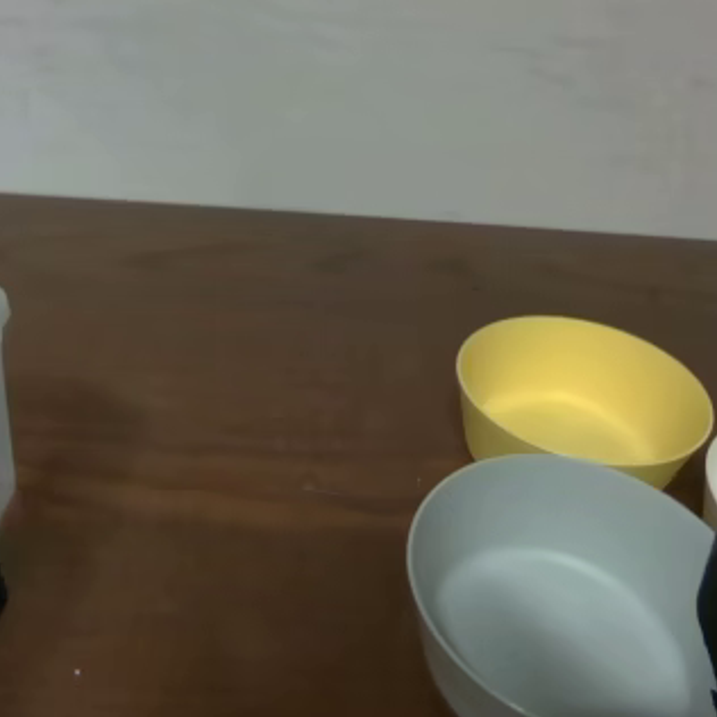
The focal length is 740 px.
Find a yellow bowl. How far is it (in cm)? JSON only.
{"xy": [575, 389], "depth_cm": 41.2}
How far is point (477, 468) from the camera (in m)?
0.295
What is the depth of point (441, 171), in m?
0.596
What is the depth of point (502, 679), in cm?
26.7
